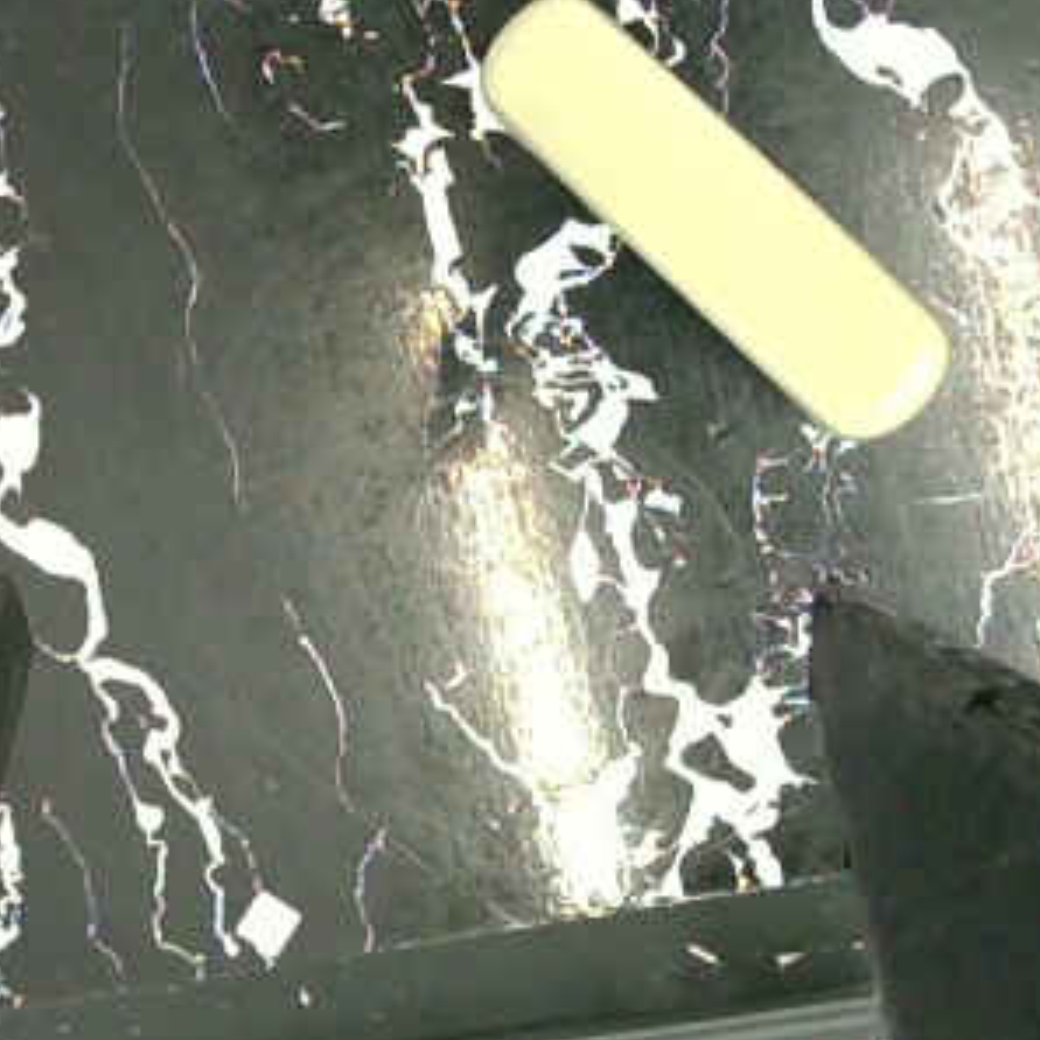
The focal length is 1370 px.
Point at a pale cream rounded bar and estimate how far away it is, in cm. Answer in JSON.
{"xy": [667, 173], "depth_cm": 24.9}
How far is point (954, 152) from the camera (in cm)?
28.3
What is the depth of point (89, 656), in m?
0.333
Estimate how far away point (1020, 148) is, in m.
0.281
